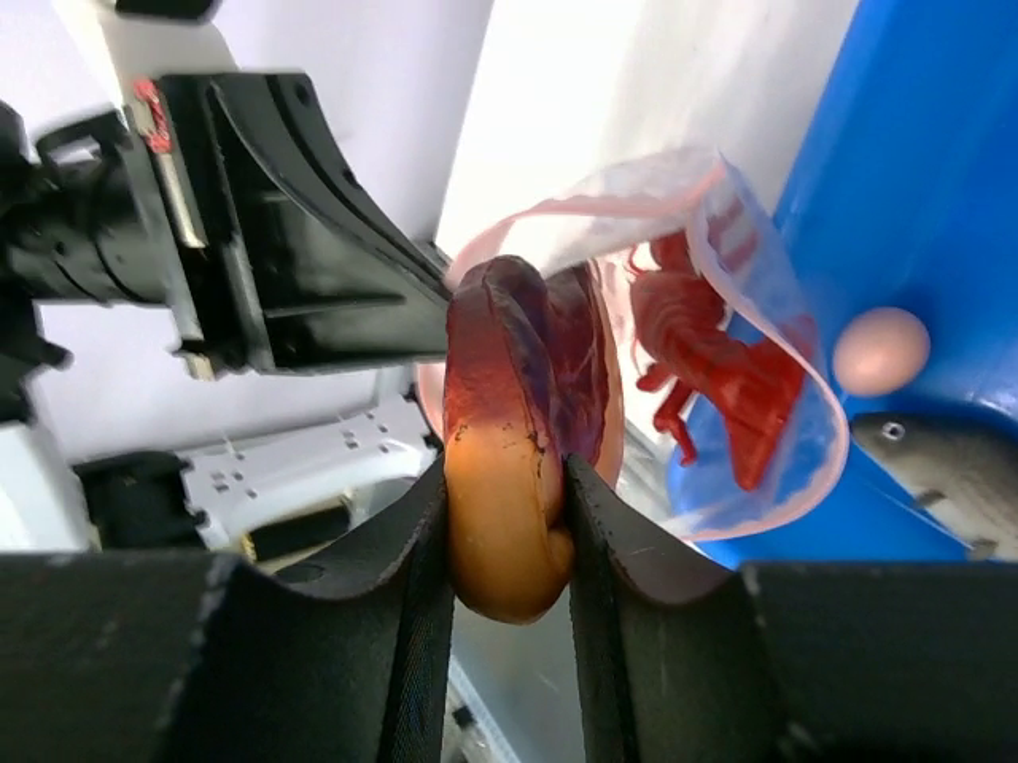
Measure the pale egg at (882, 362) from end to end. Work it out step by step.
True span ≈ 5.3 cm
Edge pixels: (882, 307), (882, 395)
Span in the image = 395 - 307 = 88 px
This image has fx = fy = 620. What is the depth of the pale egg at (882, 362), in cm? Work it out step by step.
Distance from the camera = focal length · true span / span in the image = 620 · 5.3 / 88 = 37.3 cm
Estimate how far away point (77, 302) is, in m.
0.241
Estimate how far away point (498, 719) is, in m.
0.792
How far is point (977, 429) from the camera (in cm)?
34.3
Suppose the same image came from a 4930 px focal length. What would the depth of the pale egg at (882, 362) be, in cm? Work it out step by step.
Distance from the camera = focal length · true span / span in the image = 4930 · 5.3 / 88 = 296.9 cm
